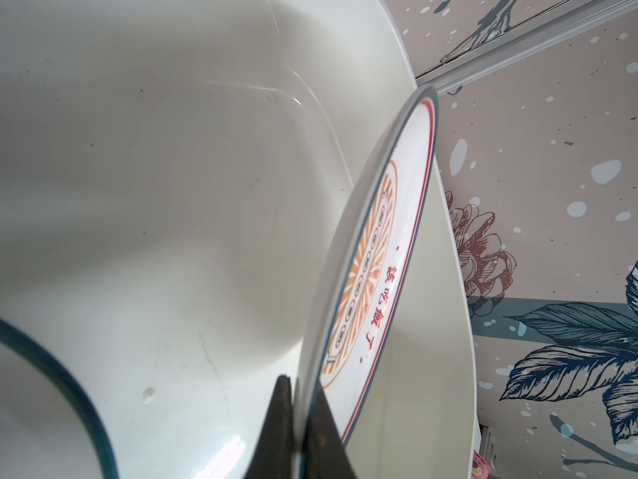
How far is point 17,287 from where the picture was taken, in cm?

Estimated at 9.1 cm.

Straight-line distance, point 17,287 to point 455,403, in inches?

11.7 in or so.

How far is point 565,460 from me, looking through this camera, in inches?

About 23.1 in from the camera.

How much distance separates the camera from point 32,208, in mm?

About 96 mm.

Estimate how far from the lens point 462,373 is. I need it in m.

The camera is 0.257 m from point 462,373.

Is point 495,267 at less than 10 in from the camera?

No

